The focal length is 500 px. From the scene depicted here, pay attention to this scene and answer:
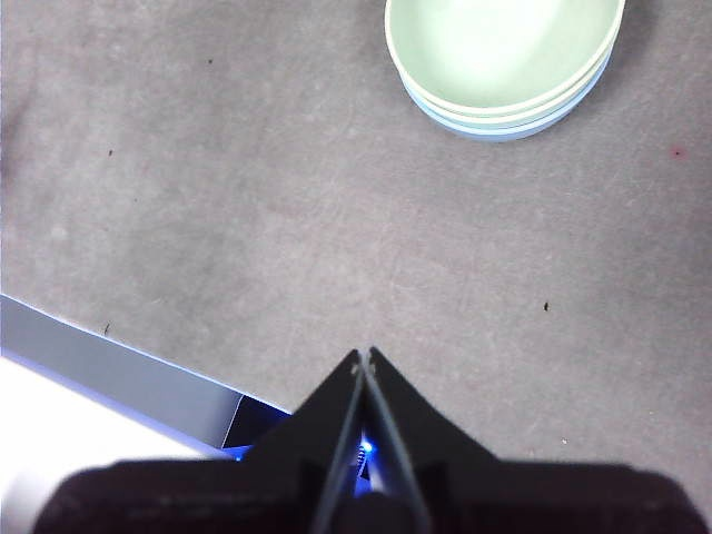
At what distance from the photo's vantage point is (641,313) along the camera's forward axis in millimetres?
323

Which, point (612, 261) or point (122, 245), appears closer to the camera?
point (612, 261)

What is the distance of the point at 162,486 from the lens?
0.05 metres

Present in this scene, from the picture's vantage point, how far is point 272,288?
0.39 metres

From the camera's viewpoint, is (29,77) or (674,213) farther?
(29,77)

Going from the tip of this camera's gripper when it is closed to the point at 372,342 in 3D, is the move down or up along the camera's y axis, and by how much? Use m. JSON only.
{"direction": "down", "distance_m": 0.030}

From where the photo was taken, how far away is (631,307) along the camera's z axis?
32.5 centimetres

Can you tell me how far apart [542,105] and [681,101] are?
115mm

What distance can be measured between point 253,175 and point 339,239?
96 millimetres

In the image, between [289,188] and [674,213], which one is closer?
[674,213]

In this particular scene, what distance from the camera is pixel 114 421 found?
0.41m

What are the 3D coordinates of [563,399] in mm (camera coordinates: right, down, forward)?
(129, 87, 326)

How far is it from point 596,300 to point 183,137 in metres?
0.36

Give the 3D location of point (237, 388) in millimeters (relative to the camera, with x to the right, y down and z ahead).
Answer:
(-97, 95, 385)

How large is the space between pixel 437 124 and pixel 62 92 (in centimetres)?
36.5

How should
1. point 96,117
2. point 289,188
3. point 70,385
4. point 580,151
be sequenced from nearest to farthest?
point 580,151 < point 289,188 < point 70,385 < point 96,117

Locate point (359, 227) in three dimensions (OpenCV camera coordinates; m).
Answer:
(-0.004, -0.029, 0.383)

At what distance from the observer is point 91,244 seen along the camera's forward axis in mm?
444

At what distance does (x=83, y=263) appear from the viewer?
44.2 centimetres

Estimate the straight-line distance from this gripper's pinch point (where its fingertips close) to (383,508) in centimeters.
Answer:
6.3

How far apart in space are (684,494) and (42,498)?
1.670 feet

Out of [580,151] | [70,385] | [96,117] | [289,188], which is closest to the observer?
[580,151]

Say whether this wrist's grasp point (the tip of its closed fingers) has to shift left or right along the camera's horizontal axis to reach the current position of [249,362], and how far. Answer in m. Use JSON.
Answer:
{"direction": "left", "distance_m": 0.089}

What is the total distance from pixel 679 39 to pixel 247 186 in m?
0.33

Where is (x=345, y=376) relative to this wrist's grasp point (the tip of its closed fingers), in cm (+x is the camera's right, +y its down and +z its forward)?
(-0.4, -0.1, -2.3)

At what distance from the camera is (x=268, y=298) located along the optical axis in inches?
15.44

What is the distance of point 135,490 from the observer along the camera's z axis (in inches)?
2.10
